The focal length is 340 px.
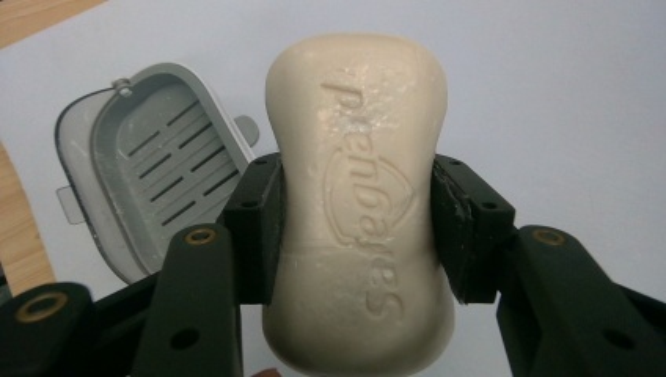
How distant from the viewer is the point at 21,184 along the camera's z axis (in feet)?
0.768

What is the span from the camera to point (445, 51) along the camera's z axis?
0.248m

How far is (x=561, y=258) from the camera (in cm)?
6.3

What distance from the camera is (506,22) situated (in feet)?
0.837

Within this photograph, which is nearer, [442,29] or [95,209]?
[95,209]

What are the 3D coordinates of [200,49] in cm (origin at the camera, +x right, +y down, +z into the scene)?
(-9.7, -10.2, 24.8)

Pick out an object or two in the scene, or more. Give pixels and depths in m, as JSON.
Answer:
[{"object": "soap dish", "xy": [148, 167], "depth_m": 0.197}]

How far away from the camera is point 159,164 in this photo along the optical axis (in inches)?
7.73

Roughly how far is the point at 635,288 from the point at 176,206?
0.284 meters

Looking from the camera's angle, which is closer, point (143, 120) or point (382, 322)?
point (382, 322)

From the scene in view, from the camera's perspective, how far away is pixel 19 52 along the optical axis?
9.88 inches

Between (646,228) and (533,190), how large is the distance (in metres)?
0.076

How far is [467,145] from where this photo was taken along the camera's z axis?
0.763ft

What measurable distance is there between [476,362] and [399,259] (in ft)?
0.535

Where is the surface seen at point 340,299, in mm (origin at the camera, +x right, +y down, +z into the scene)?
(2, 26, 79)

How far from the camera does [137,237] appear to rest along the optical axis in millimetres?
188

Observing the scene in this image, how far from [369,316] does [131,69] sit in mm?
258

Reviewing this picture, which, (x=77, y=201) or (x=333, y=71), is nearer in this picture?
(x=333, y=71)
